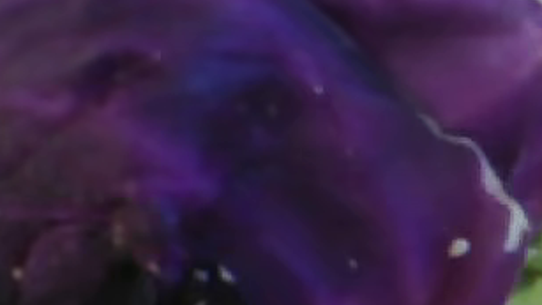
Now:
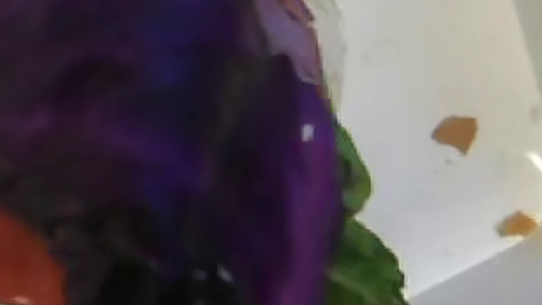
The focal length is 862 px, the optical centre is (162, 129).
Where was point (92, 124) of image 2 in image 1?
moved
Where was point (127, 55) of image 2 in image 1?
moved
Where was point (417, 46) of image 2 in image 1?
out of view
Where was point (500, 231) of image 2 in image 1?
out of view
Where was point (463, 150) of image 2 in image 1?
out of view
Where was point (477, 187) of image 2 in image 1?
out of view
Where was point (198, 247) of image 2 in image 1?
moved
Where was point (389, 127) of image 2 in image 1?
out of view
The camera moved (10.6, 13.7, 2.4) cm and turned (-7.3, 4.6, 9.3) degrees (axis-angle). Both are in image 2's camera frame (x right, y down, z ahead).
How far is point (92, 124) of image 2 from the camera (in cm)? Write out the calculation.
In image 1: it moved, so can't triangulate
Depth ≈ 10.8 cm
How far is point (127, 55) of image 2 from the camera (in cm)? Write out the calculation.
In image 1: it moved, so can't triangulate
Depth ≈ 11.0 cm
